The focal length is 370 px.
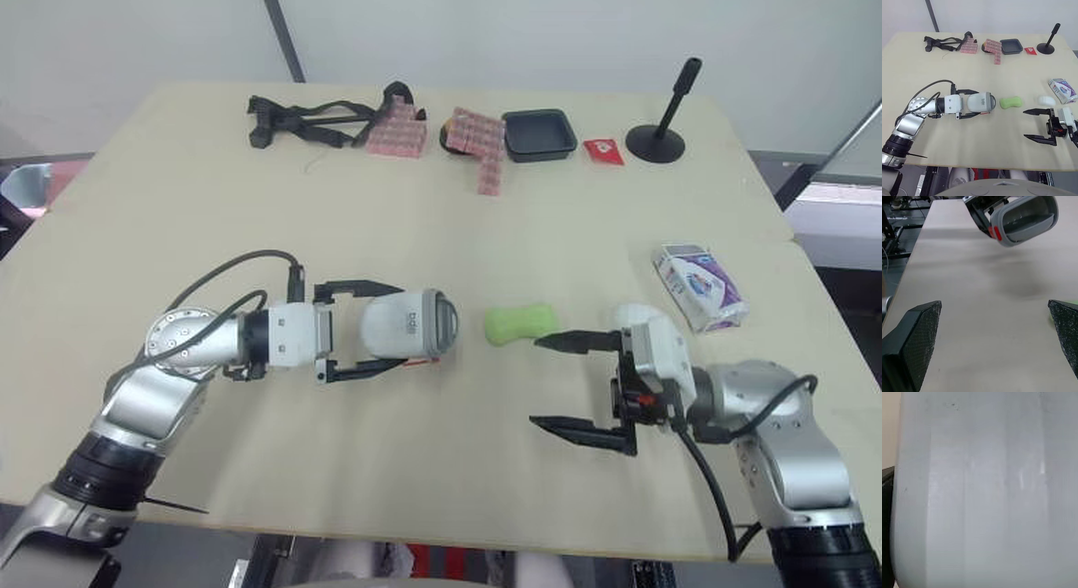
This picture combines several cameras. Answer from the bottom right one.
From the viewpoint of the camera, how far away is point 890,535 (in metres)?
0.079

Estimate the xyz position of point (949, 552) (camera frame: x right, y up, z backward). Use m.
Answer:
(-0.006, -0.012, -0.072)

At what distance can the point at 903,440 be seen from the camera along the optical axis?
0.270 feet

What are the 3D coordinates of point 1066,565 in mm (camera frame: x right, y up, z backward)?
(16, -14, -68)

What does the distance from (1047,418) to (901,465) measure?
0.108 feet

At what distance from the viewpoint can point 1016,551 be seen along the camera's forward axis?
0.070 m

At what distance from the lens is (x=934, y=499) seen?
7.6cm

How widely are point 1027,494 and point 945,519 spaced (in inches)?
0.66

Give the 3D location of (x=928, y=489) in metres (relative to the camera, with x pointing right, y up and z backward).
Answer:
(-0.010, 0.000, -0.077)

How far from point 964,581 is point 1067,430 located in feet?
0.118

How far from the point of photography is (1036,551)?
6.9 centimetres

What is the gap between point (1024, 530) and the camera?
70 millimetres

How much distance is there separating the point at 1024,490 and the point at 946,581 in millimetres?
23

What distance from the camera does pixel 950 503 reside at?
7.5 cm

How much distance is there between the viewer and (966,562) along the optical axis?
0.234 ft

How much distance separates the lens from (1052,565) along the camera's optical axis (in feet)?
0.225
